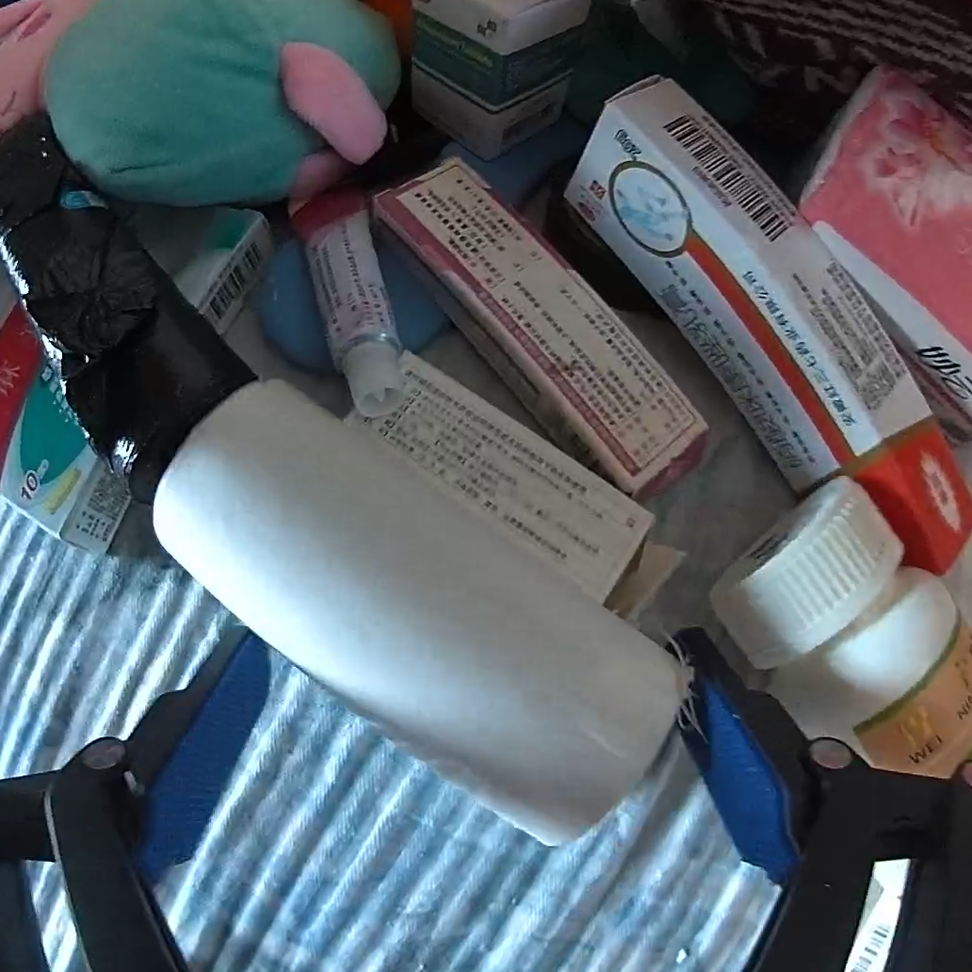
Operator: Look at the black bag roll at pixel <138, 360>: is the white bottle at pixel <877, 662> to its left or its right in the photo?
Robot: right
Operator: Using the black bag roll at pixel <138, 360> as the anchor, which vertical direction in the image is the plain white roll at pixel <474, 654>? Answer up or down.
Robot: down
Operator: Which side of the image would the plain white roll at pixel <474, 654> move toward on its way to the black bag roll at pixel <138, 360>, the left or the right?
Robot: left
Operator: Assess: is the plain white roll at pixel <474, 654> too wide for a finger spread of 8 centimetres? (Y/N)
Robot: N
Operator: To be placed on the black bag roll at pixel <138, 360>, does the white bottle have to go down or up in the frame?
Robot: up
